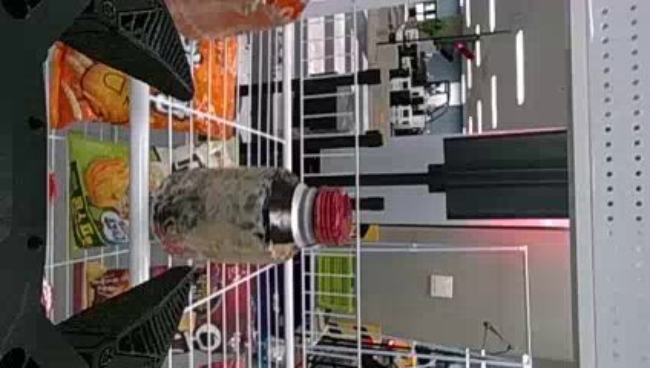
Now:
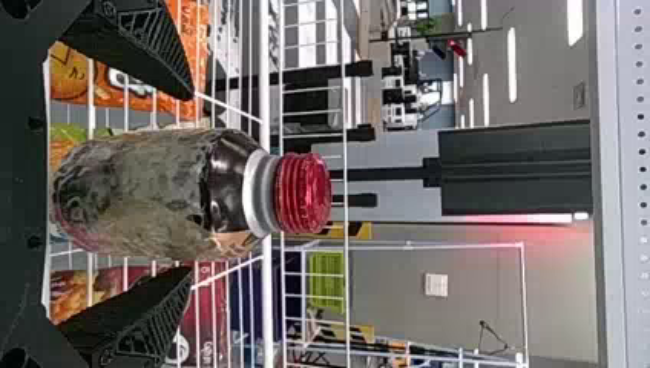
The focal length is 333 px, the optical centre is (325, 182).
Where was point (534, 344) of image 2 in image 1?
[537, 345]
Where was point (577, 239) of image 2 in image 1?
hidden
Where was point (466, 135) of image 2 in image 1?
[471, 142]
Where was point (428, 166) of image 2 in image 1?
[434, 172]
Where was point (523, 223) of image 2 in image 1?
[523, 226]
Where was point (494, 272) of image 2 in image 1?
[498, 274]
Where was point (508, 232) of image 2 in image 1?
[509, 235]
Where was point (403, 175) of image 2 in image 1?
[410, 181]
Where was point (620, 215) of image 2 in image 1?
[591, 228]
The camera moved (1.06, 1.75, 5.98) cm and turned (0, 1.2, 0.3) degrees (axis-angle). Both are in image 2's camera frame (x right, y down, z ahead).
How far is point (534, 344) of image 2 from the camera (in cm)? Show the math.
In image 1: (537, 345)
Lens distortion: small
Without the rotation = (537, 345) rotated by (0, -1.2, -0.3) degrees = (528, 342)
Shift in x = 528 - 534 = -6 px, too small to triangulate
Estimated depth ~ 175.8 cm
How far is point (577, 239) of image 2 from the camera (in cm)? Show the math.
In image 1: hidden, so can't triangulate
Estimated depth ~ 172.2 cm
